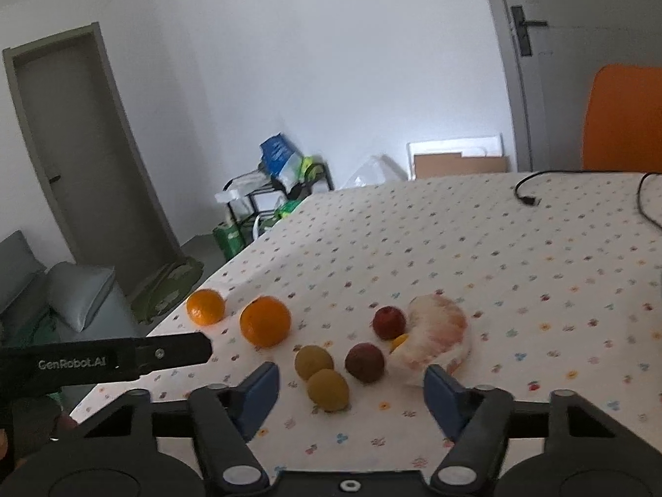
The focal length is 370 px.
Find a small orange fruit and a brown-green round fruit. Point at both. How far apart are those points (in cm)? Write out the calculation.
Small orange fruit: at (264, 322), depth ≈ 28.7 cm
Brown-green round fruit: at (314, 360), depth ≈ 24.3 cm
Gap in the image plane ≈ 4.8 cm
Depth gap = 28.7 - 24.3 = 4.4 cm
Distance = √(gap in the image plane² + depth gap²) = √(4.8² + 4.4²) = 6.5 cm
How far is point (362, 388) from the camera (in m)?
0.237
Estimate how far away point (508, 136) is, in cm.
147.9
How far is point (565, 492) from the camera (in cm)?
4.7
